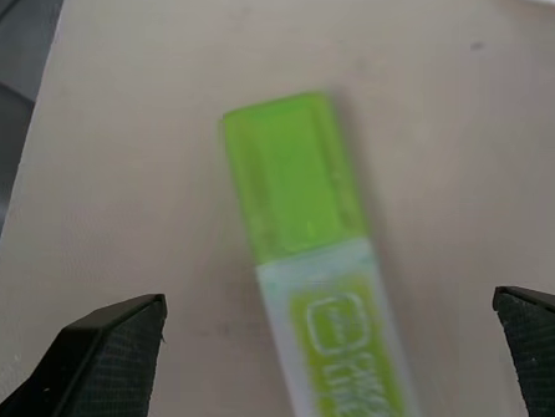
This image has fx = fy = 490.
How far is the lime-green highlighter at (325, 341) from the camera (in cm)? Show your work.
Real span ≈ 2.5 cm
Endpoints: (279, 354), (392, 323)
Apparent span = sqrt((392 - 279)^2 + (354 - 323)^2) = 117 px
Depth = focal length * real span / apparent span = 490 * 2.5 / 117 = 10.5 cm
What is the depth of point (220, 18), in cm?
12.8
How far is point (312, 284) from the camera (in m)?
0.106
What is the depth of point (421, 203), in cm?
11.8
